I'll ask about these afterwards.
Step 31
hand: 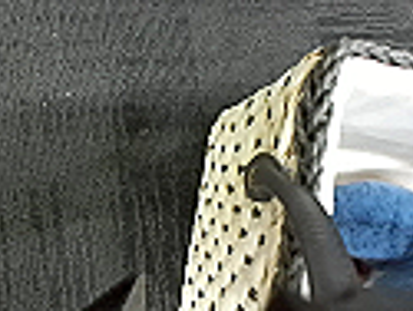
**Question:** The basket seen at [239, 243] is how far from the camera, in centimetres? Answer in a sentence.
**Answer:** Its depth is about 19.7 centimetres.

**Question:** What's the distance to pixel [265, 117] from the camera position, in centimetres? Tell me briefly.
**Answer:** Maybe 19.3 centimetres.

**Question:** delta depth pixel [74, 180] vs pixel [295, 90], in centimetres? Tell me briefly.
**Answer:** Close to 11.3 centimetres.

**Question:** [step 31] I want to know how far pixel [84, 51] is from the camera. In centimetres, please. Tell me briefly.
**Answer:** Approximately 28.9 centimetres.

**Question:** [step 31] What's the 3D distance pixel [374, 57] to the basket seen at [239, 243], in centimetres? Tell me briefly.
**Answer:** Best guess: 13.0 centimetres.

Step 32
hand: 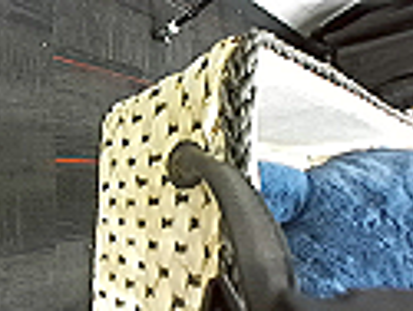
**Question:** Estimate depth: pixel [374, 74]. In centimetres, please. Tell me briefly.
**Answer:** Roughly 140.5 centimetres from the viewpoint.

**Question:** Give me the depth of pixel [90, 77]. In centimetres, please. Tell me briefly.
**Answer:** Roughly 98.0 centimetres.

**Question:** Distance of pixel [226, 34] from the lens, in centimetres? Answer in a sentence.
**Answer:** Pixel [226, 34] sits about 165.1 centimetres away.

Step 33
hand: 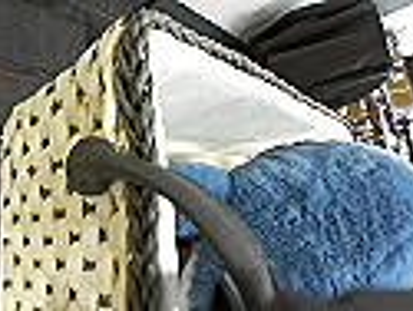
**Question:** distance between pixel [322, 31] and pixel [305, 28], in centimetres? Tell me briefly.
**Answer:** Estimated: 8.2 centimetres.

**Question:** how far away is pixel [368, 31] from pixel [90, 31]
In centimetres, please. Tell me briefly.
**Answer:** About 121.1 centimetres apart.

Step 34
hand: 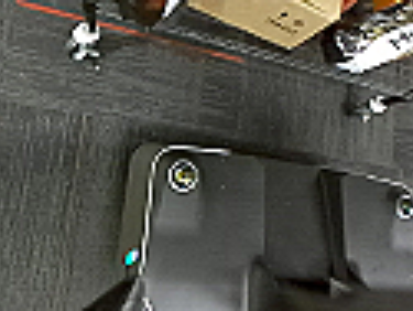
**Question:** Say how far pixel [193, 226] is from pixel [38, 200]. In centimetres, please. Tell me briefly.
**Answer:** roughly 39.7 centimetres

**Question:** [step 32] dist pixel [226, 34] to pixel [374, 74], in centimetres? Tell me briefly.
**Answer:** Straight line: 75.4 centimetres.

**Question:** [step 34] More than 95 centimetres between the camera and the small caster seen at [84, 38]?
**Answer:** No

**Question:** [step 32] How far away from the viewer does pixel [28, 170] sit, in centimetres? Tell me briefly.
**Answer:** 76.9 centimetres from the camera.

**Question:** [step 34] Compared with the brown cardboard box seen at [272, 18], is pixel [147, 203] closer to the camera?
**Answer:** Yes

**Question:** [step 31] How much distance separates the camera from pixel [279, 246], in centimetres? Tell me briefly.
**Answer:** Estimated at 14.8 centimetres.

